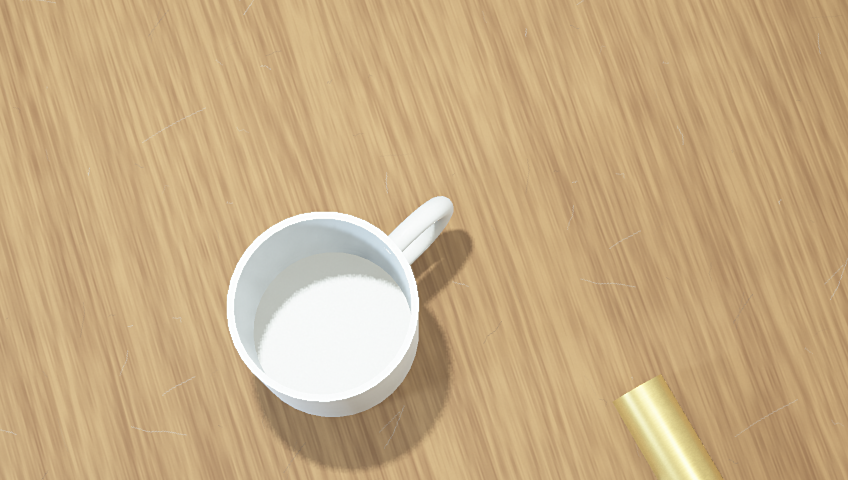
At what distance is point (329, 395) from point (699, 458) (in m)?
0.18

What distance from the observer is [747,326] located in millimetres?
770

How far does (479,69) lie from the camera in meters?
0.79

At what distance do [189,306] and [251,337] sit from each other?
0.132 feet

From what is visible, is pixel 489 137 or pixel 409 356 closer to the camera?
pixel 409 356

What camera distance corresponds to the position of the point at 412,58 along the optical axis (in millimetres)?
795

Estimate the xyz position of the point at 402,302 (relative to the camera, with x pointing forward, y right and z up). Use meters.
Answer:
(0.768, -0.010, -0.030)

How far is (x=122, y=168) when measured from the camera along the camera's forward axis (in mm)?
784

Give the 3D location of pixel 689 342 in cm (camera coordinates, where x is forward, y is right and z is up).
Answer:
(76.9, 12.9, -5.0)

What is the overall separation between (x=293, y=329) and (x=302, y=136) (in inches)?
3.84

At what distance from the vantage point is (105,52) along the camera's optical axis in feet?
2.61

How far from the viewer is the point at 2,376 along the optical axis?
76.5cm

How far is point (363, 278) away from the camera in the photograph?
770 millimetres

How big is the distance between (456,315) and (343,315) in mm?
55

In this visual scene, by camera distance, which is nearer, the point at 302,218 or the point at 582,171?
the point at 302,218

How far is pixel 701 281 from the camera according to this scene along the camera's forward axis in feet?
2.54

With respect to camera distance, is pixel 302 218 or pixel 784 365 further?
pixel 784 365

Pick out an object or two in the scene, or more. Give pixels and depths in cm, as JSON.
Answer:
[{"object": "mug", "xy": [332, 307], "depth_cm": 76.7}]
